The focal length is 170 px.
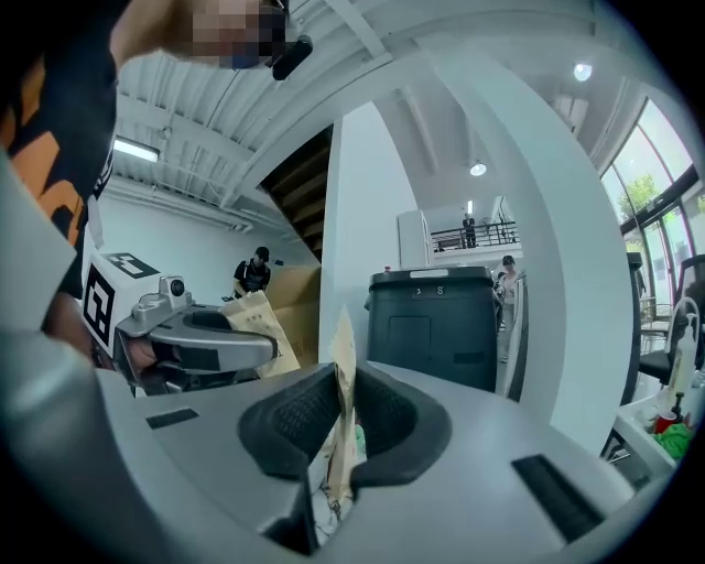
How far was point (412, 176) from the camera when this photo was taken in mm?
4553

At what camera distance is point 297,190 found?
79.80 inches

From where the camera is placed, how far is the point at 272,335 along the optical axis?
13.1 centimetres

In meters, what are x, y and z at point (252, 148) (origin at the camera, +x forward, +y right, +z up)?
(1.489, -1.171, 1.550)

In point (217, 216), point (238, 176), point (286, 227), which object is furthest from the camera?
point (286, 227)

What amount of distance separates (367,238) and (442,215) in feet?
18.502

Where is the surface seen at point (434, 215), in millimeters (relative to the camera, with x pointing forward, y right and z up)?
(5445, 2998, 2307)

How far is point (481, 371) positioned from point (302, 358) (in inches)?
33.78

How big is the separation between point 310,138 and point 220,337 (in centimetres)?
182.5

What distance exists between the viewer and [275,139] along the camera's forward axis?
1241 mm

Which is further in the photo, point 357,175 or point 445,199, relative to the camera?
point 445,199

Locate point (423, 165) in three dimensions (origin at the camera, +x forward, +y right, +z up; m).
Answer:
(4.131, 2.119, 3.348)

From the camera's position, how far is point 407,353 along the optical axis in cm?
59.3

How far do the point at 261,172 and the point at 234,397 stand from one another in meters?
2.328

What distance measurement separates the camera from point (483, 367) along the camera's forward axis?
0.473 meters

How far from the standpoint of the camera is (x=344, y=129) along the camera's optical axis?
101.7cm

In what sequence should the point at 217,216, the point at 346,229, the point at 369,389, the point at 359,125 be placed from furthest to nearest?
the point at 217,216
the point at 359,125
the point at 346,229
the point at 369,389

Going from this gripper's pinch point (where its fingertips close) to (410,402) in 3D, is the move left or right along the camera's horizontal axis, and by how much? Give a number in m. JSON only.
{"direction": "right", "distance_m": 0.031}

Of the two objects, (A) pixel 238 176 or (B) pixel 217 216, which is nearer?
(A) pixel 238 176

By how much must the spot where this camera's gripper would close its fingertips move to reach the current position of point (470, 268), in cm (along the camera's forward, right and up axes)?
(39.9, 42.1, 9.0)

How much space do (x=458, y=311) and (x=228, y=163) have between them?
9.374 feet

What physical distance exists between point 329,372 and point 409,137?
16.362 ft

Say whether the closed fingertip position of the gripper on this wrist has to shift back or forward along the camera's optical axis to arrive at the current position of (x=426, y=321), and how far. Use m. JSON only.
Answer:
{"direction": "forward", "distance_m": 0.478}

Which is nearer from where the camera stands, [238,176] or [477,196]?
[238,176]

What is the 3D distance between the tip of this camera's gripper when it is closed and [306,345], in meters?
0.904

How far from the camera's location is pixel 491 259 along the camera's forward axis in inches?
179.15

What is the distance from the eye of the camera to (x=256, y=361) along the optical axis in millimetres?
115
